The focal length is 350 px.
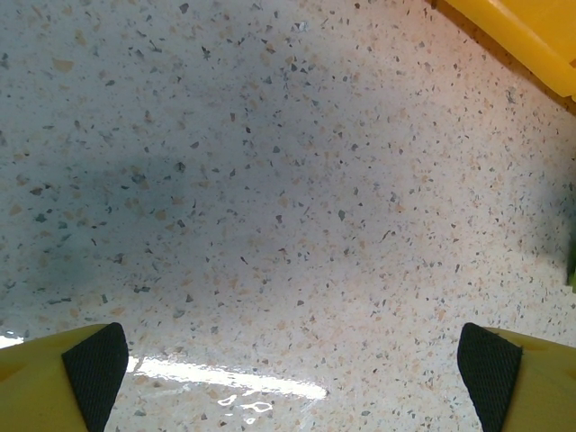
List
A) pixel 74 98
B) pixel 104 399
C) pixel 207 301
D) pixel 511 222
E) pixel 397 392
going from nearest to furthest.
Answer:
pixel 104 399, pixel 74 98, pixel 207 301, pixel 397 392, pixel 511 222

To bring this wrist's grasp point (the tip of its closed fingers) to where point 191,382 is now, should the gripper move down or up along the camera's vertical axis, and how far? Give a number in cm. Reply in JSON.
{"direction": "down", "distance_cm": 2.7}

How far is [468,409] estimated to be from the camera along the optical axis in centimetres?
18.5

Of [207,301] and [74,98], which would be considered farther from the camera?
[207,301]

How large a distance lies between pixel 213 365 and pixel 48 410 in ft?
0.231

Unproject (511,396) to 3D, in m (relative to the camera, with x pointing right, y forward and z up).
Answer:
(0.047, 0.072, -0.038)

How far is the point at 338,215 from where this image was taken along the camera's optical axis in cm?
14.6

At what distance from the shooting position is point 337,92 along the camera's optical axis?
0.142m

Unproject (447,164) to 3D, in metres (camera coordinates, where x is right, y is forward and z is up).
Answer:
(0.076, 0.167, 0.024)

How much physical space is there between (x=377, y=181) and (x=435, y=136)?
3.8 cm

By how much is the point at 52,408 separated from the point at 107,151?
74mm

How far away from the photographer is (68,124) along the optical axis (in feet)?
0.352

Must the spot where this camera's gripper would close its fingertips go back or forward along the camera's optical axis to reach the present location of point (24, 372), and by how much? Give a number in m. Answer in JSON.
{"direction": "back", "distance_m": 0.026}

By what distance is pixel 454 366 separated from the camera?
17.9 cm

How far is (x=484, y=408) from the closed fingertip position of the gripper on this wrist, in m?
0.048

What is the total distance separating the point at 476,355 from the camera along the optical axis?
8.5cm

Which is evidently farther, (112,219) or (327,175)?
(327,175)

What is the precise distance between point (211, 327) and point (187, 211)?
0.142 feet

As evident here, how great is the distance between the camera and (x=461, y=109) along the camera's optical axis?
167mm

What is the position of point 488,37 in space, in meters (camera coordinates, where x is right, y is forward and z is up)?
(0.099, 0.171, 0.088)

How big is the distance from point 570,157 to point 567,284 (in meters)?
0.077

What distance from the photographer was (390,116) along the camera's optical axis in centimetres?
15.2

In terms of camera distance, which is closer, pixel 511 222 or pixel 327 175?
pixel 327 175

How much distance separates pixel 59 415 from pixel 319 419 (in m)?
0.112

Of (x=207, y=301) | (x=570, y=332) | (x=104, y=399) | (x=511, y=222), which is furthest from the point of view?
(x=570, y=332)

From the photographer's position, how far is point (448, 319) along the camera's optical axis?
0.175 meters

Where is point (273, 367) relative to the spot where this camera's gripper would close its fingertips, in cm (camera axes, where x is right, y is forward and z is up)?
(-0.7, 4.7, -2.7)
